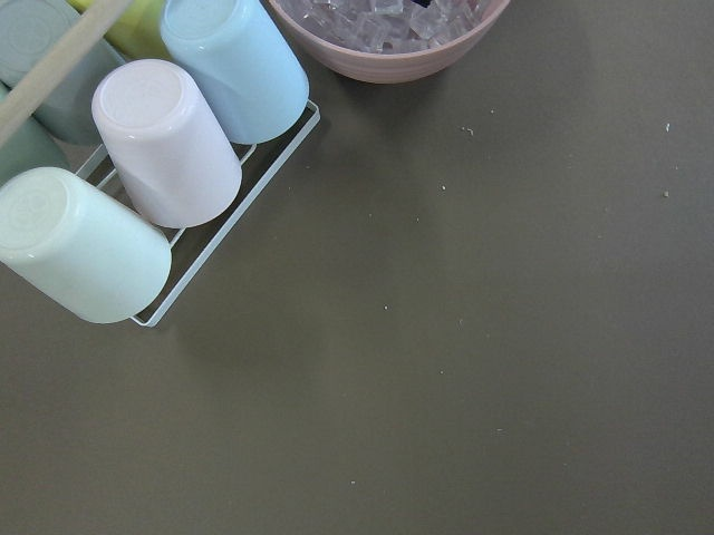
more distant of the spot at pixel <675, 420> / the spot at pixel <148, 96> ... The spot at pixel <675, 420>
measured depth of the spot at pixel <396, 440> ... 0.395 m
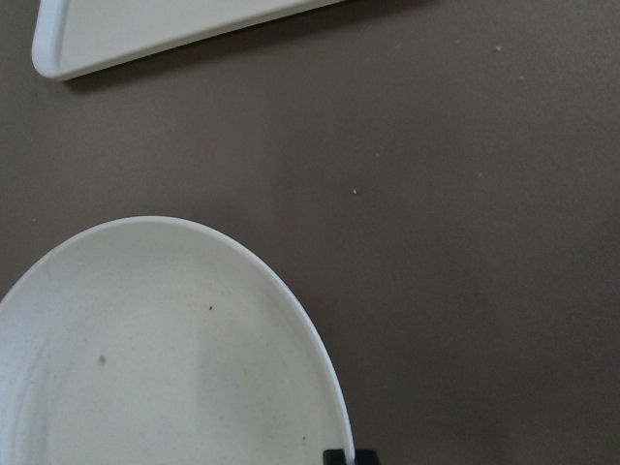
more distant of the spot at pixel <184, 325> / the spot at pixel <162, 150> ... The spot at pixel <162, 150>
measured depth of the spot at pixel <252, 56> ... 0.241 m
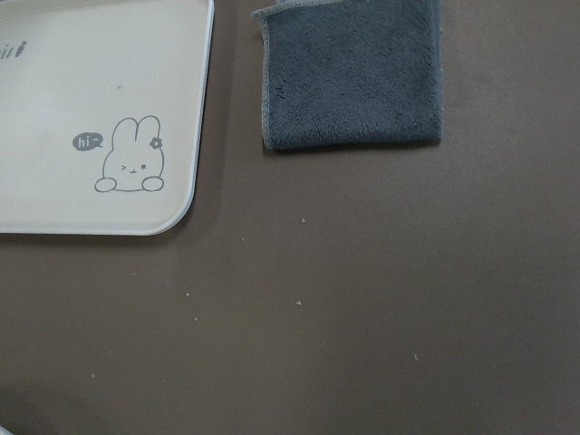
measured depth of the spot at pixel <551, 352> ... 0.240 m
